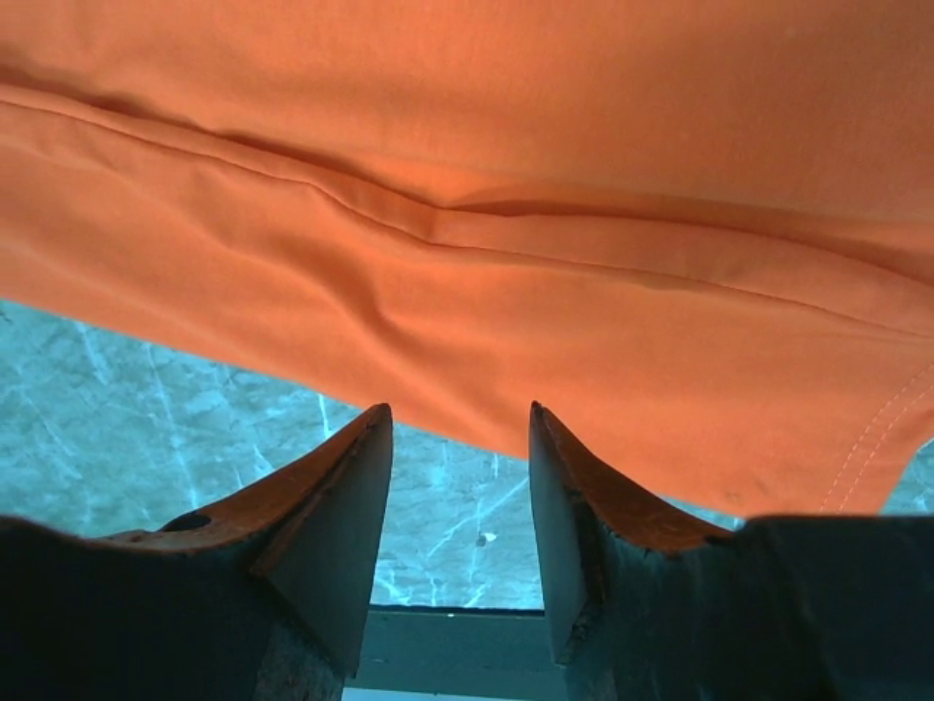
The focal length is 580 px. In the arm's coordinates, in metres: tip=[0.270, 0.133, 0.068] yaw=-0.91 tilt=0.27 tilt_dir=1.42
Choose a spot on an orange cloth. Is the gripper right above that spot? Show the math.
Orange cloth: pixel (647, 218)
Going straight down, the gripper lands at: (492, 308)
Error right in the image: about 0.044 m
Error up in the image: about 0.033 m
Image right, in the arm's axes = (cos(yaw), sin(yaw)) = (cos(-0.91), sin(-0.91)) = (0.614, -0.790)
Image up, in the arm's axes = (-sin(yaw), cos(yaw)) = (0.790, 0.614)
Move = error right * image right + error up * image up = 0.044 * (0.614, -0.790) + 0.033 * (0.790, 0.614) = (0.053, -0.014) m
Target = tip + move = (0.270, 0.133) + (0.053, -0.014) = (0.323, 0.119) m
Distance to move = sqrt(0.053^2 + (-0.014)^2) = 0.055 m
Lined up (within 0.02 m)? 0.055 >= 0.02, so no
